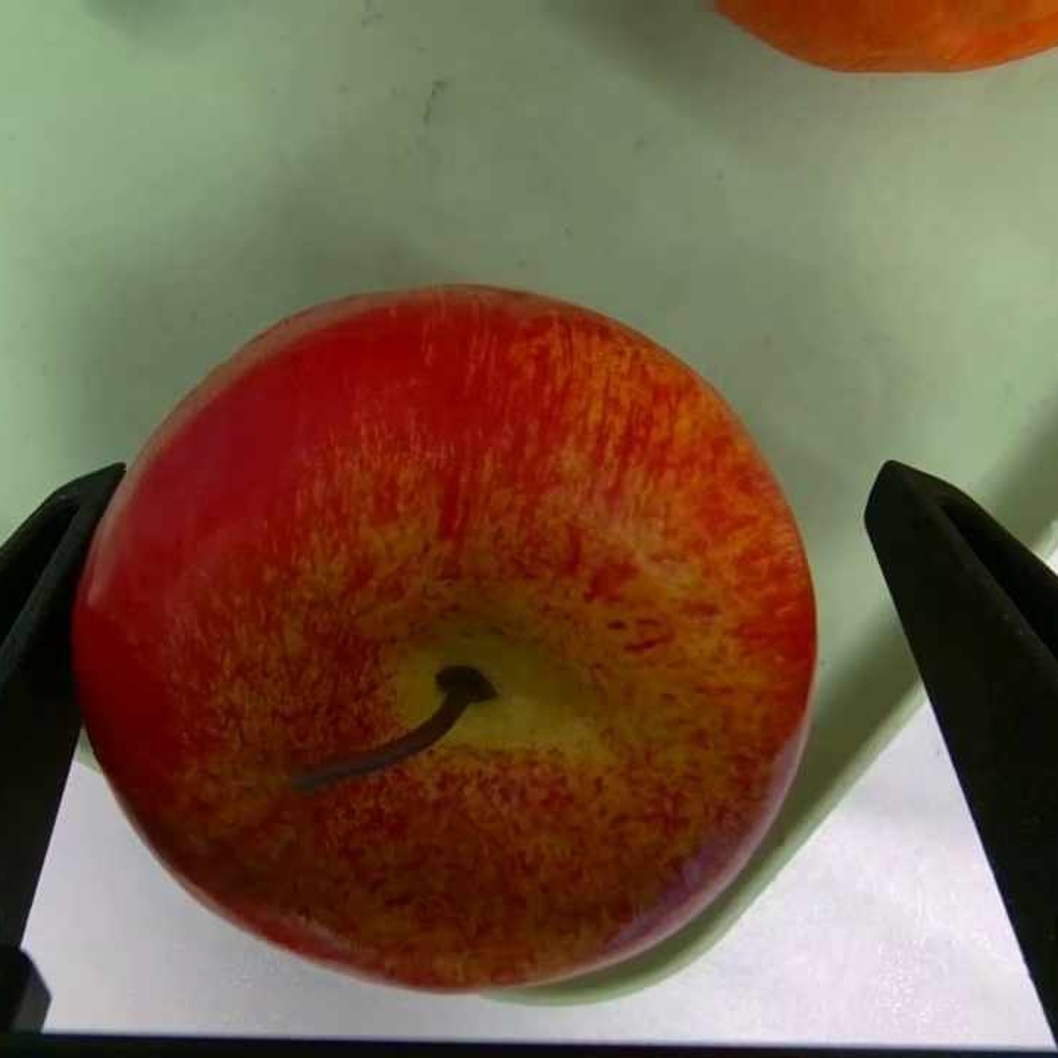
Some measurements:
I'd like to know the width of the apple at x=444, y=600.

The breadth of the apple at x=444, y=600 is about 7.0 centimeters.

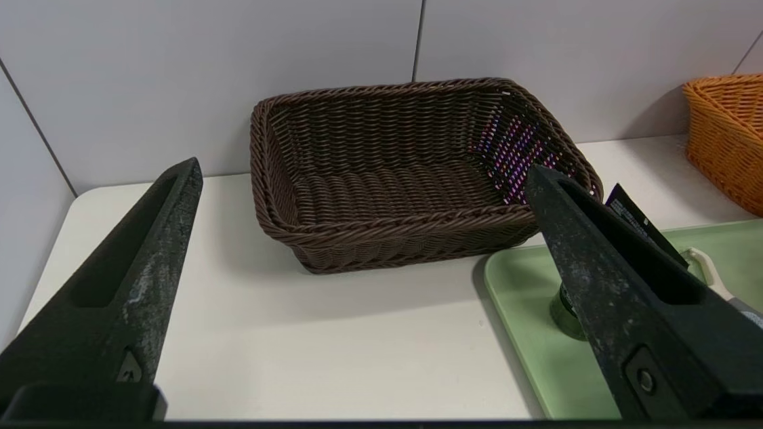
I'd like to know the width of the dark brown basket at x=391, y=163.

The breadth of the dark brown basket at x=391, y=163 is about 19.1 centimeters.

